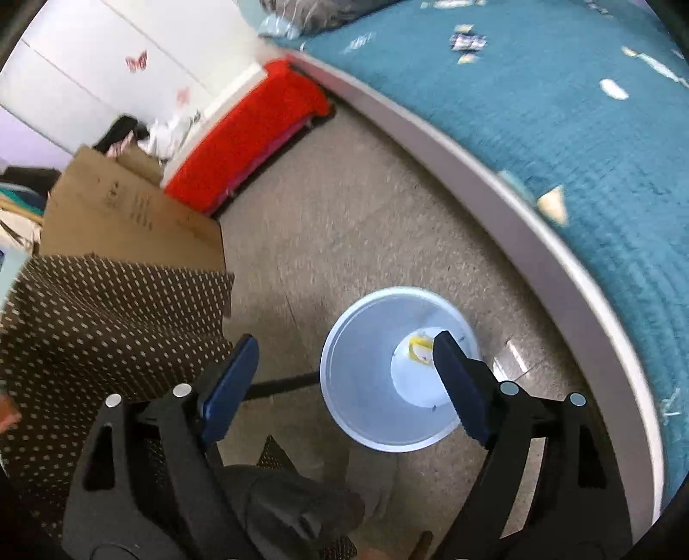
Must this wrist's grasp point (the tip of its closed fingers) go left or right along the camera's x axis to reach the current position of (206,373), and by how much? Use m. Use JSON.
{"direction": "left", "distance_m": 0.052}

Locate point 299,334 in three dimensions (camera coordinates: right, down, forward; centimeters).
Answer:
(-14.2, 20.8, 77.4)

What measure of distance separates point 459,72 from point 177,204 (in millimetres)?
1152

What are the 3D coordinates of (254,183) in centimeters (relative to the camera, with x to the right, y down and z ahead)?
(-43.8, -39.2, 117.1)

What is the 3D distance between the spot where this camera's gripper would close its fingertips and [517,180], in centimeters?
20.6

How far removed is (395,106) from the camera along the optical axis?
0.344 meters

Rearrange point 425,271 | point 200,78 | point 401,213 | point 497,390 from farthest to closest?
1. point 200,78
2. point 401,213
3. point 425,271
4. point 497,390

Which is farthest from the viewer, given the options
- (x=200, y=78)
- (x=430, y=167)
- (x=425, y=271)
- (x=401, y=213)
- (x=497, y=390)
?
(x=200, y=78)

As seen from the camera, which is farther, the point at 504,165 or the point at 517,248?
the point at 517,248

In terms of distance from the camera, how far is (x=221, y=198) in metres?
1.136

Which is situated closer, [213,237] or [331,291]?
[331,291]

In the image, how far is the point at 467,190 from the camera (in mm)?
312

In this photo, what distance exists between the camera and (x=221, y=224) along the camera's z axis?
1211 mm

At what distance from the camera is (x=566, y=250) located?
0.169 metres

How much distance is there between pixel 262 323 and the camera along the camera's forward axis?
0.863m

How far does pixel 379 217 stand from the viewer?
773 millimetres

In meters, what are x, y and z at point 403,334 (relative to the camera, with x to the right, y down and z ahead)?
(0.123, 0.147, 0.549)

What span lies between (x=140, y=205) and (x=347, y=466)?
1.116 metres

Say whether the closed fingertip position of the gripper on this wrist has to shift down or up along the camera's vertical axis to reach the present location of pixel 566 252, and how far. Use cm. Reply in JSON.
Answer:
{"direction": "up", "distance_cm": 4.8}

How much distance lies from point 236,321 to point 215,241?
394 millimetres

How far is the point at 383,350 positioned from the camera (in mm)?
549

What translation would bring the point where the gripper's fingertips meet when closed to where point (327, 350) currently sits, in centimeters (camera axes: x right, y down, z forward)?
(-3.2, 9.9, 27.7)

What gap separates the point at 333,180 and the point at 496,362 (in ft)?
2.531

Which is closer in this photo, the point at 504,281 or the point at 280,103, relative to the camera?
the point at 504,281

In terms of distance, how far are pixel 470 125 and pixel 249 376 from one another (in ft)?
0.978

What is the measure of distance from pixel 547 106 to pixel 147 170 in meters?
1.316

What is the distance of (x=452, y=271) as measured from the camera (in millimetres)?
616
